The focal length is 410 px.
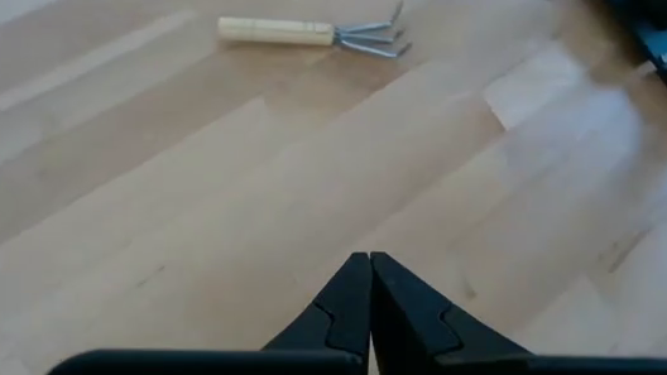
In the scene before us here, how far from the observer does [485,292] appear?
1.129 feet

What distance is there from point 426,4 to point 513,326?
0.300 meters

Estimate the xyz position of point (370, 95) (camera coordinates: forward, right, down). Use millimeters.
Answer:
(356, 32, -79)

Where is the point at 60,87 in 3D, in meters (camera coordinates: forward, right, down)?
(0.302, -0.204, -0.074)

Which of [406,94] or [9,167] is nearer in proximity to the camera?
[9,167]

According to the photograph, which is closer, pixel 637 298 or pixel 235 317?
pixel 235 317

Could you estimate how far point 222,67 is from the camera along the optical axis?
332 mm

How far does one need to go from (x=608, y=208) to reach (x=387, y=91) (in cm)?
23.9

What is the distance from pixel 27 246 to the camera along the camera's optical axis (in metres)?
0.277

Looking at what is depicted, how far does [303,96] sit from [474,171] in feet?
0.534

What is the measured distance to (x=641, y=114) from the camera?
1.368 feet

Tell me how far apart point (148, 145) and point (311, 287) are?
164 millimetres

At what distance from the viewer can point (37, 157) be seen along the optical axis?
289 mm

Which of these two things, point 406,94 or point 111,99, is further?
point 406,94

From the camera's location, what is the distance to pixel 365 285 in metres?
0.082

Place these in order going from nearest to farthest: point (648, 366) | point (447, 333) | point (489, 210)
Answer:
1. point (648, 366)
2. point (447, 333)
3. point (489, 210)

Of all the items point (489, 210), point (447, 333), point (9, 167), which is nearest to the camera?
point (447, 333)

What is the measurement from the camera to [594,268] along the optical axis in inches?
14.62

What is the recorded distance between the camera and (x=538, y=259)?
361 millimetres

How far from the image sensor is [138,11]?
1.068 ft

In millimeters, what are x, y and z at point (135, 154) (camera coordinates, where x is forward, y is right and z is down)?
(304, -148, -25)

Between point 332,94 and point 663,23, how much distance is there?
13.32 inches

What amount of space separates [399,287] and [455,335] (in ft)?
0.067
